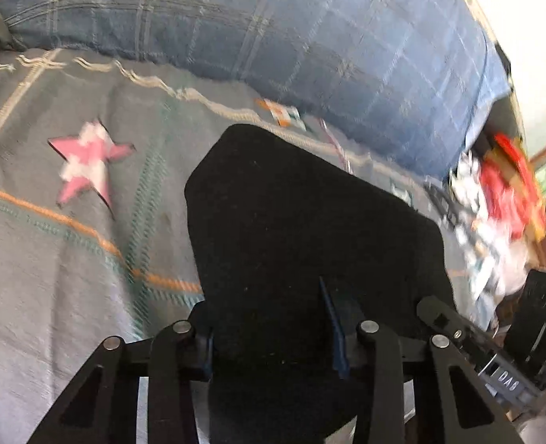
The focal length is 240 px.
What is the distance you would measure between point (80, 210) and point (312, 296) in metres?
0.16

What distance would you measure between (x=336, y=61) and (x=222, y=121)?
0.22m

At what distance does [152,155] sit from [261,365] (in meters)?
0.17

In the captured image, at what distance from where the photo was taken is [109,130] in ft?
0.55

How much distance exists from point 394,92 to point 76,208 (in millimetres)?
488

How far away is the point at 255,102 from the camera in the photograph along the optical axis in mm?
306

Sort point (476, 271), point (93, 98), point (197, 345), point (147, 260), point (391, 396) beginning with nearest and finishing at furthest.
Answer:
1. point (391, 396)
2. point (197, 345)
3. point (147, 260)
4. point (93, 98)
5. point (476, 271)

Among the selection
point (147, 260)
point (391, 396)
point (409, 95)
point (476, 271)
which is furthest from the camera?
point (476, 271)

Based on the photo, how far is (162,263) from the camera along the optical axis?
0.15m

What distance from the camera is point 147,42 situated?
23.3 centimetres

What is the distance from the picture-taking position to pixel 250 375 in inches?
3.76

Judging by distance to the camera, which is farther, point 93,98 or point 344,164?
point 344,164

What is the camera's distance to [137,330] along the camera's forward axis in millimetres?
121

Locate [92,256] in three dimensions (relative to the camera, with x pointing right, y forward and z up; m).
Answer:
(-0.117, 0.125, -0.023)

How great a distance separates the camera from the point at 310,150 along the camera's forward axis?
29.9 centimetres

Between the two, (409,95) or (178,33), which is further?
(409,95)

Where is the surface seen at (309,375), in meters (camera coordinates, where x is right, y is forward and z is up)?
(0.017, 0.096, -0.071)

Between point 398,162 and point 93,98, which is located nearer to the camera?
point 93,98

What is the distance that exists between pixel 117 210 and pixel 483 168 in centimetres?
87.6

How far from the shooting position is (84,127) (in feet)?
0.51

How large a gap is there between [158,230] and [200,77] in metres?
0.26

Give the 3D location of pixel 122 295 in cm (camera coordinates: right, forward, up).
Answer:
(-9.4, 12.6, -4.6)

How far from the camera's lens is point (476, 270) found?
43.2 centimetres
